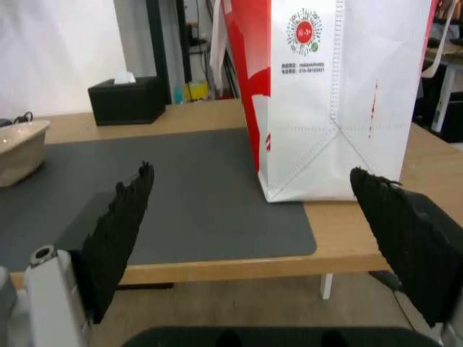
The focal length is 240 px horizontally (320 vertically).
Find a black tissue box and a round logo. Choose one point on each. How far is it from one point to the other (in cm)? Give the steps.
Black tissue box: pixel (135, 102), depth ≈ 73.1 cm
Round logo: pixel (304, 27), depth ≈ 31.8 cm
Offset across the image ≈ 40.3 cm
Depth offset = 73.1 − 31.8 = 41.3 cm
Distance = √(offset across the image² + depth offset²) = √(40.3² + 41.3²) = 57.7 cm
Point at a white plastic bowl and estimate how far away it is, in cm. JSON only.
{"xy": [23, 139], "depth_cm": 48.1}
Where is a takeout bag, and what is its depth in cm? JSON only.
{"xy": [328, 69], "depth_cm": 32.6}
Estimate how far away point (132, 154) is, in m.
0.583
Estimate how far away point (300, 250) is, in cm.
34.0
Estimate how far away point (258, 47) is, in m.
0.344
